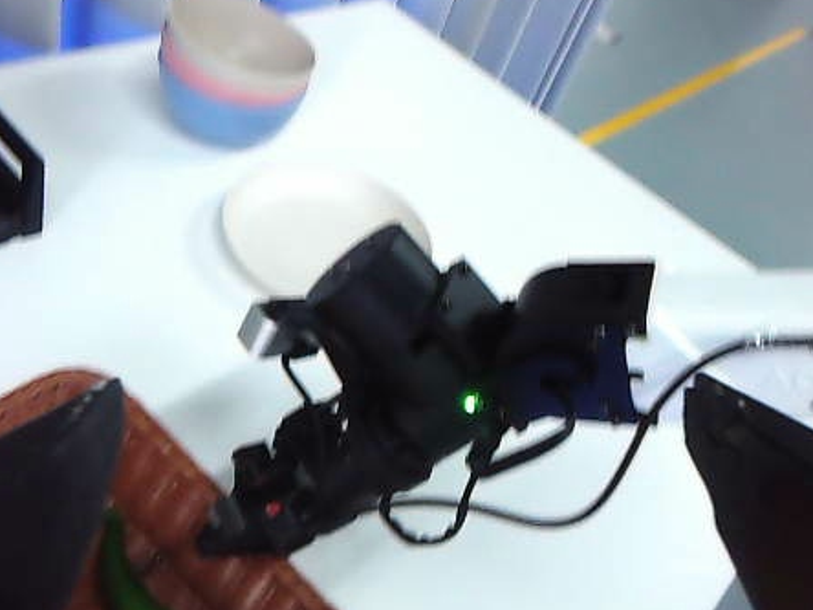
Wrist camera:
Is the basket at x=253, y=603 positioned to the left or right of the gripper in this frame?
left

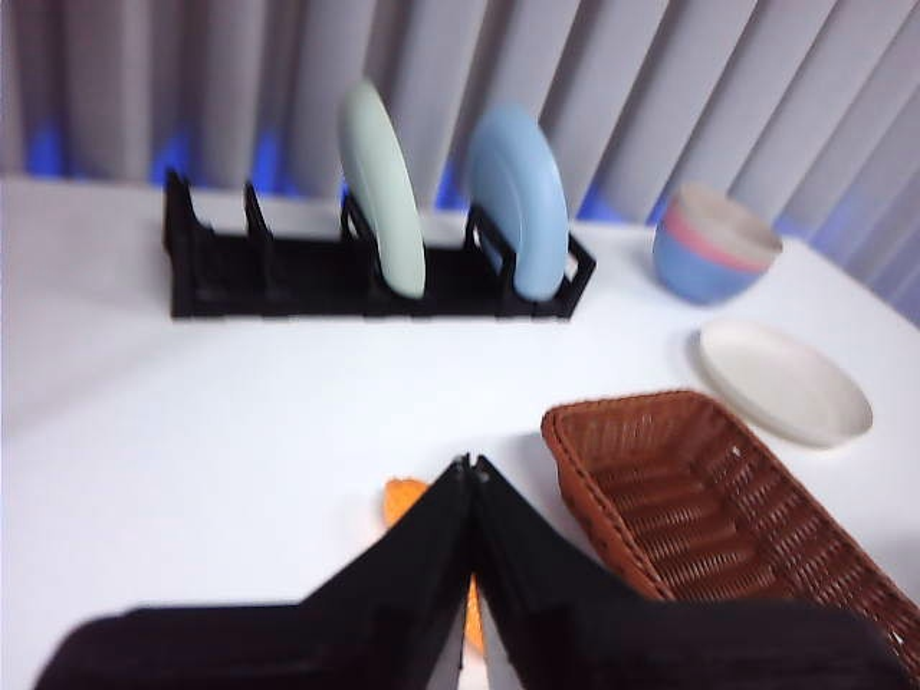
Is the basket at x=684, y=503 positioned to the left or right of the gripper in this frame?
right

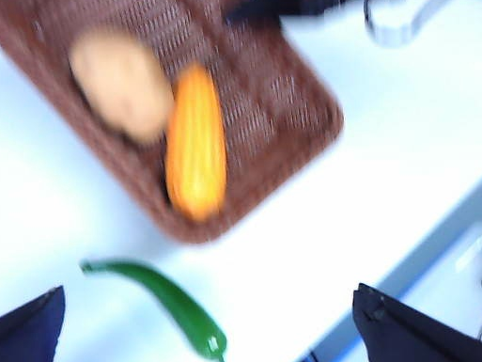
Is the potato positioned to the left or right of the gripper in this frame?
left

